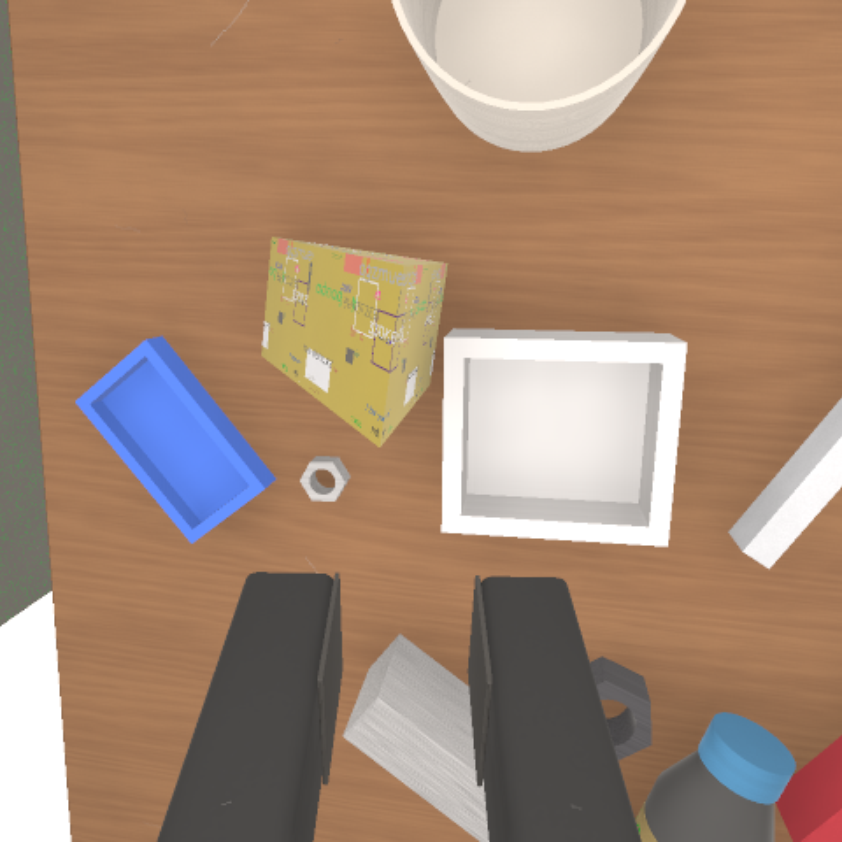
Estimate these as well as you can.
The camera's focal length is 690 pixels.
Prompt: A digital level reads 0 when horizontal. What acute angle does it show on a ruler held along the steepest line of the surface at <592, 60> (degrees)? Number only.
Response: 0

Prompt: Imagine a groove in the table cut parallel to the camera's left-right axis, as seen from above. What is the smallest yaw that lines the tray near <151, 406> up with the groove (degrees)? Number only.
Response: 52

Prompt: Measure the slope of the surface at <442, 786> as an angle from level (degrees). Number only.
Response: 0

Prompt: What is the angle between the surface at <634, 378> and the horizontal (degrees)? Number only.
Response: 0

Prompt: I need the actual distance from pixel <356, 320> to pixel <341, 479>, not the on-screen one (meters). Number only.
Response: 0.096

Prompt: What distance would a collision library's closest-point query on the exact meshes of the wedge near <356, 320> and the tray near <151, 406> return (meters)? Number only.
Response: 0.028

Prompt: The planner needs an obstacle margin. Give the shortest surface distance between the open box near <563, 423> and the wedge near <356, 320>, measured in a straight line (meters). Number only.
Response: 0.006

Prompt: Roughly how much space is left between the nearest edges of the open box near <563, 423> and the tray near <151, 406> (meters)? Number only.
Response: 0.072

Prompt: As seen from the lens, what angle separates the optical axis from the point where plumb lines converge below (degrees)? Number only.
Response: 16

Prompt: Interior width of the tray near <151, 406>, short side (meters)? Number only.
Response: 0.032

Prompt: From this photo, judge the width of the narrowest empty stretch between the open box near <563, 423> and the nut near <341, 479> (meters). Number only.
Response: 0.040

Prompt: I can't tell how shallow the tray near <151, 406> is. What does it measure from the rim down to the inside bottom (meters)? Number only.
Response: 0.008

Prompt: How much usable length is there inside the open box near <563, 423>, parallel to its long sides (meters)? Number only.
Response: 0.064

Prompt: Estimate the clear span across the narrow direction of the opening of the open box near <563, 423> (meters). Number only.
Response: 0.055

